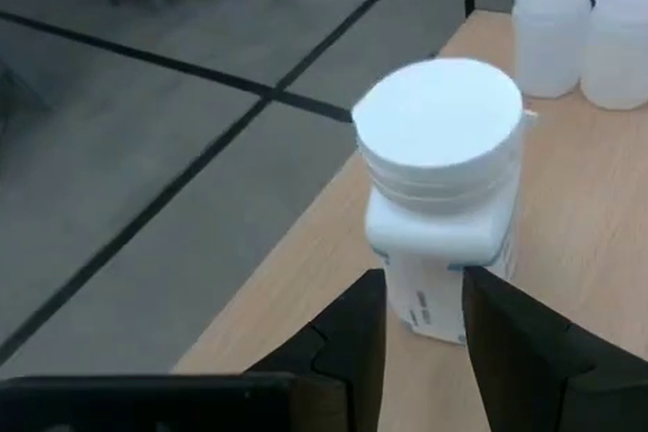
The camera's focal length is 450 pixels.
Confirm or deny: the small bottle near x=437, y=116 is wider than 8.8 centimetres. Answer: no
So how far away from us is the small bottle near x=437, y=116 in this picture? Roughly is fine. Spell it out. Answer: ten centimetres
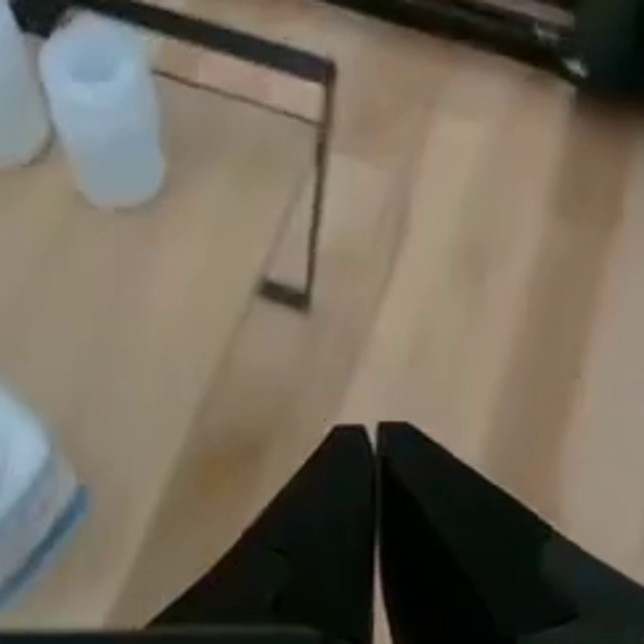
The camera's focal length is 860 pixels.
So how far away from us is the small bottle near x=99, y=78 in this picture? Roughly is fine. Spell it out. Answer: twenty-seven centimetres
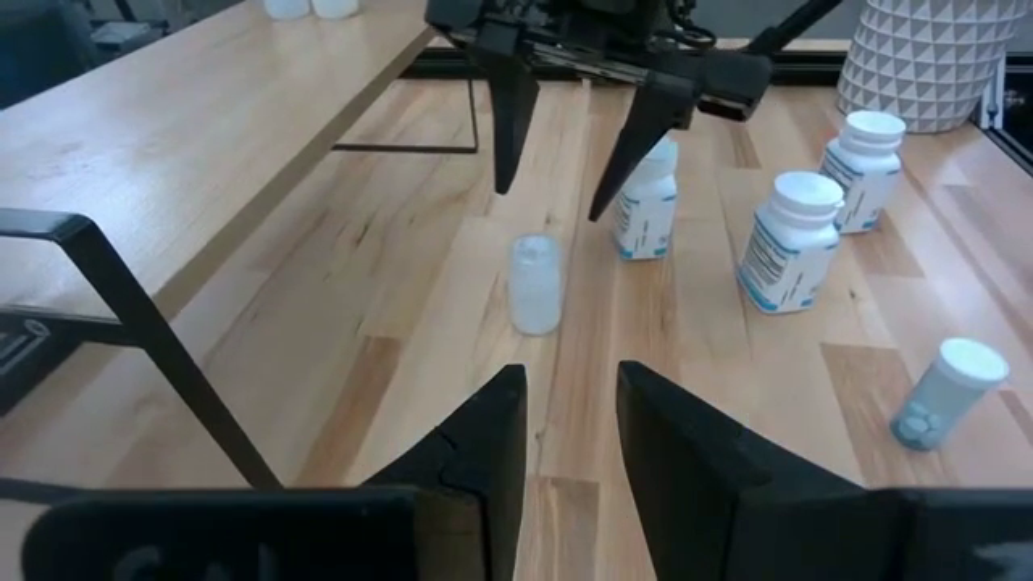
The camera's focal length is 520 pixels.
So how far away from us is the planter near x=927, y=49 in this picture? Roughly is fine. Spell it out. Answer: forty-nine centimetres
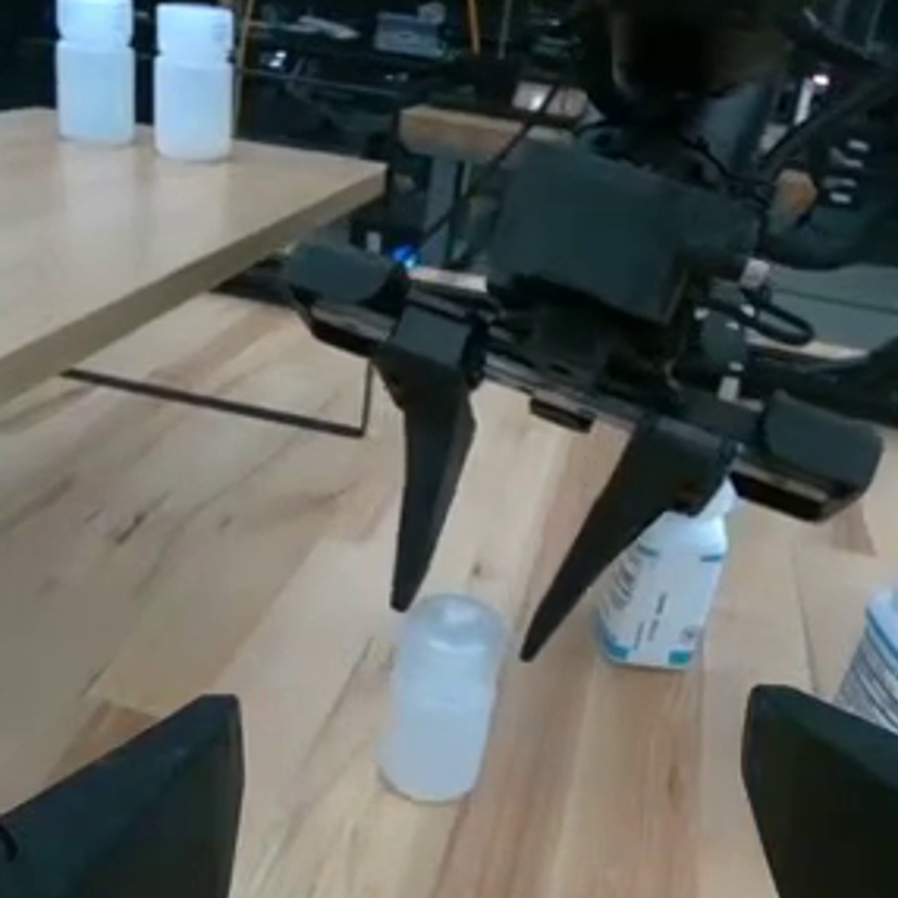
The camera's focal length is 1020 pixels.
So how far away from us is the pale translucent bottle near x=453, y=629 in this picture? Roughly is fine. Spell it out. Answer: thirty-one centimetres
